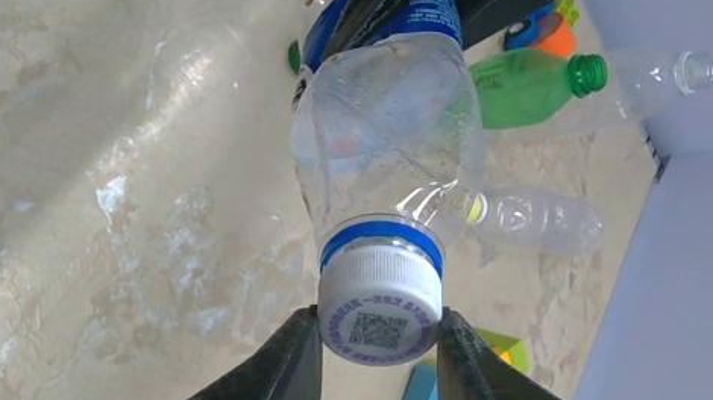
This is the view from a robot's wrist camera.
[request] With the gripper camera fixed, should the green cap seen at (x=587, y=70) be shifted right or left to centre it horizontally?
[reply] left
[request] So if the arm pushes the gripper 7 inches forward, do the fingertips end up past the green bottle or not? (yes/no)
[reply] no
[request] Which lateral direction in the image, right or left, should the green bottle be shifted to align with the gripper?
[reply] left
